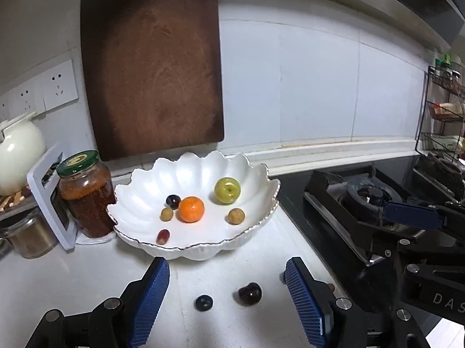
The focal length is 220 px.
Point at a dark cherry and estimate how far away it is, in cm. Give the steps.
Location: (250, 294)
Opposite edges: (240, 300), (260, 288)
Size in pixels = √((260 − 240)² + (300 − 288)²) = 23 px
True size ≈ 2.7 cm
Depth = focal length × true size / size in pixels = 220 × 2.7 / 23 = 25.8 cm
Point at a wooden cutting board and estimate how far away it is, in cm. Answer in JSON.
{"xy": [149, 40], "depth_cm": 30.1}
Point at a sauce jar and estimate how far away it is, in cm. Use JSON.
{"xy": [85, 185], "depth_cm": 30.2}
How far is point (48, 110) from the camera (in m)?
0.325
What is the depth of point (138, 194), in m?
0.399
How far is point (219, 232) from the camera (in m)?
0.352
